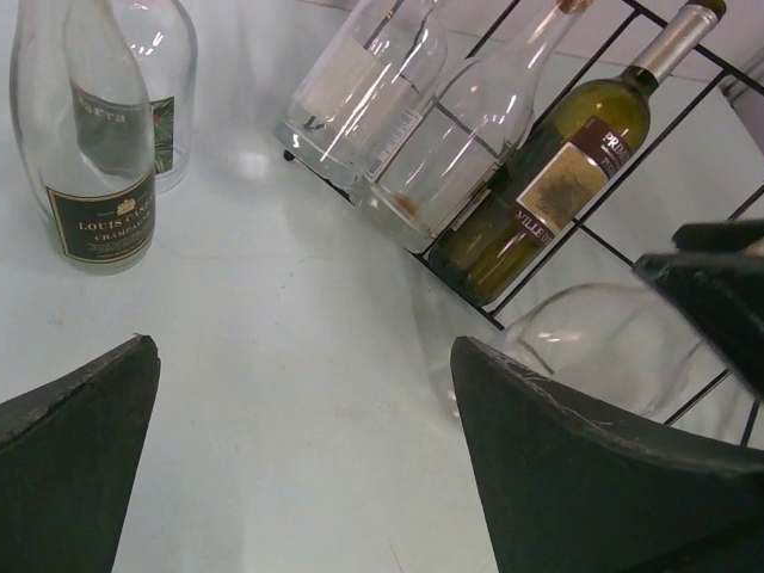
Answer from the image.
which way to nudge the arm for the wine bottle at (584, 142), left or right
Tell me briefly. It's right for the wine bottle at (584, 142).
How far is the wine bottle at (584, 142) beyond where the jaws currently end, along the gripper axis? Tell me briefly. Something like 25.6 cm.
